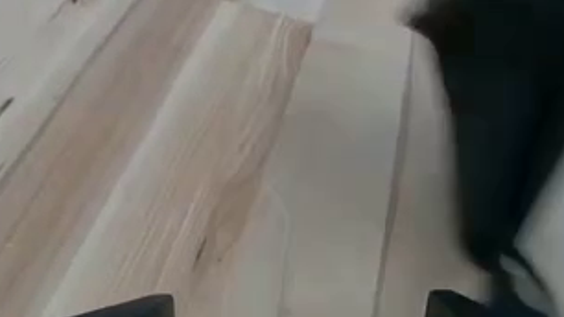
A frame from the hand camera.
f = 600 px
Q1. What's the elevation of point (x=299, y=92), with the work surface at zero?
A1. ~0.0 cm

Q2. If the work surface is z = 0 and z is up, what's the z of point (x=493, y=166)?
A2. ~3.2 cm

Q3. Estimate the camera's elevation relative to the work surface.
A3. ~14.7 cm

